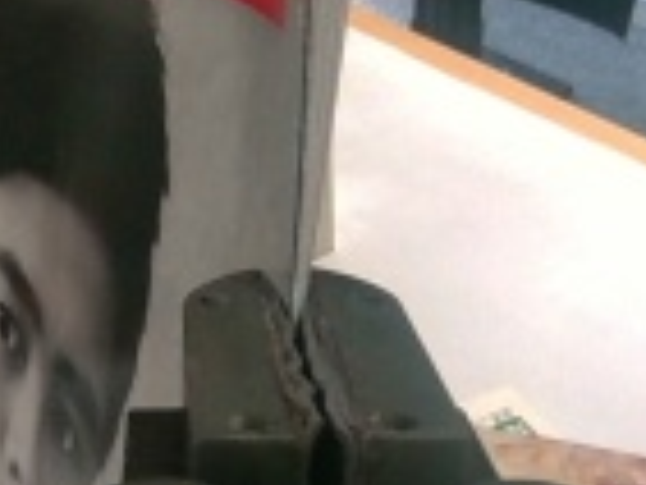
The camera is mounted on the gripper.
Of the two, the spot at (x=52, y=61) and the spot at (x=231, y=139), which is closest to the camera?
A. the spot at (x=52, y=61) B. the spot at (x=231, y=139)
Answer:
B. the spot at (x=231, y=139)
Tell me if the spot at (x=561, y=267) is beyond 100 centimeters from the camera.
A. No B. Yes
Answer:
A. No
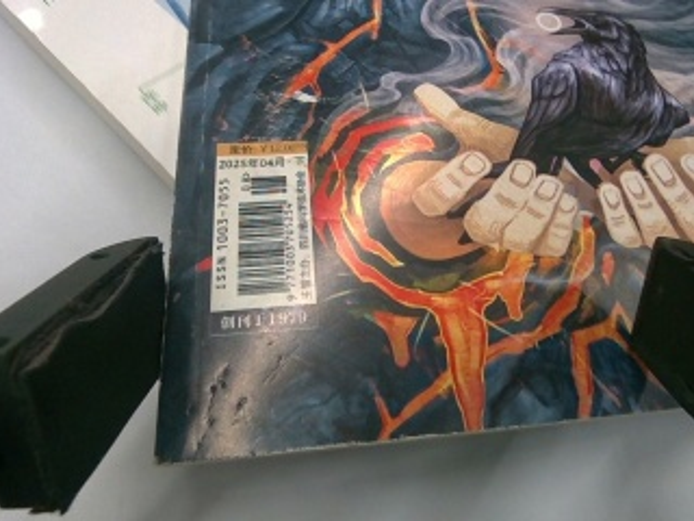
Of the two, the spot at (x=76, y=116) and the spot at (x=588, y=261), which is closest to the camera?
A. the spot at (x=76, y=116) B. the spot at (x=588, y=261)
Answer:
B. the spot at (x=588, y=261)
Tell me if the spot at (x=369, y=107) is beyond 5 centimeters from the camera.
A. Yes B. No
Answer:
A. Yes
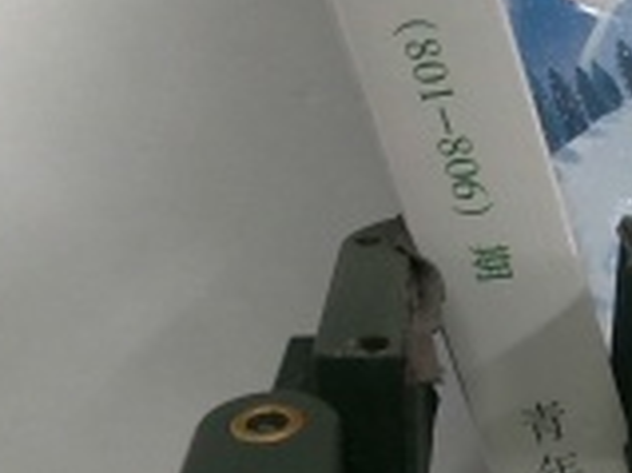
Of the two, the spot at (x=347, y=228) and the spot at (x=164, y=383), which is closest to the camera?
A. the spot at (x=347, y=228) B. the spot at (x=164, y=383)
Answer:
B. the spot at (x=164, y=383)
Tell me if the spot at (x=304, y=141) is beyond 8.7 centimeters from the camera.
A. Yes B. No
Answer:
A. Yes
